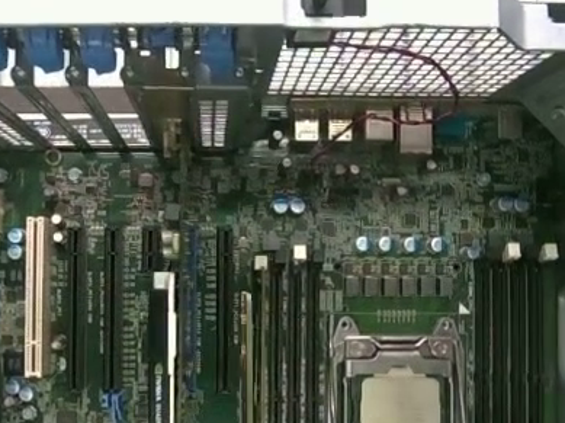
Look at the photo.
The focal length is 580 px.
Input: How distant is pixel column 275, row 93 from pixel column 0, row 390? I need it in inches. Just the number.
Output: 8
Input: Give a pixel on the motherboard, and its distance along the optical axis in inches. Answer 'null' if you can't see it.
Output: column 333, row 180, 13 inches
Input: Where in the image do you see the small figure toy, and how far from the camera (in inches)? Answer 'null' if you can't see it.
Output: null
